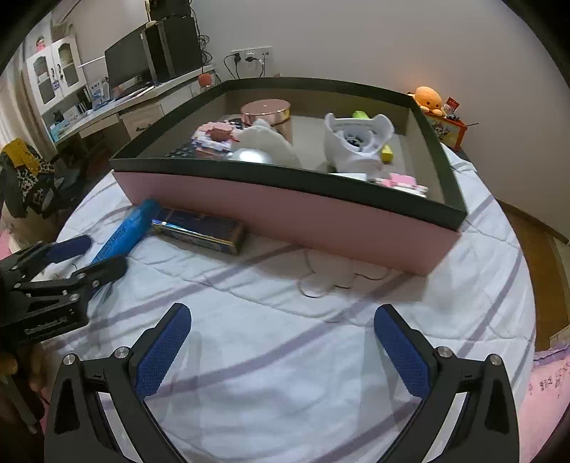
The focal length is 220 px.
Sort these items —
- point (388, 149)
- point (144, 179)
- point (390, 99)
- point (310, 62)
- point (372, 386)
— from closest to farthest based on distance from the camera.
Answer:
point (372, 386)
point (144, 179)
point (388, 149)
point (390, 99)
point (310, 62)

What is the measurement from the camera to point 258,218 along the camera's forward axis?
0.451 ft

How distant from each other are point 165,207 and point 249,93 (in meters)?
0.229

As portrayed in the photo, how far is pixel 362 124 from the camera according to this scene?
0.151 meters

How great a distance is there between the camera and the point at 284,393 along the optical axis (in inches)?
3.57

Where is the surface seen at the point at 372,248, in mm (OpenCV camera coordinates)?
(53, 3, 121)

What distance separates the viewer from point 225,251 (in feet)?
0.475

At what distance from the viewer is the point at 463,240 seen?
0.132m

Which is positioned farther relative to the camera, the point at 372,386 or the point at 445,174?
the point at 445,174

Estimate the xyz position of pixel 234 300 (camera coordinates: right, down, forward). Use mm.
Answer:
(-27, 34, 125)

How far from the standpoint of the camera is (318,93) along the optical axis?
0.800ft

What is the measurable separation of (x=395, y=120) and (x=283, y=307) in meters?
0.268

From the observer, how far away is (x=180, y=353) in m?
0.105

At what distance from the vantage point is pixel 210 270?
13.9cm

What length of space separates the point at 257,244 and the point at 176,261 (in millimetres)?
61

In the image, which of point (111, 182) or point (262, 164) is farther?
point (111, 182)

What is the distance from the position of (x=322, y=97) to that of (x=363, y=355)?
0.971 feet
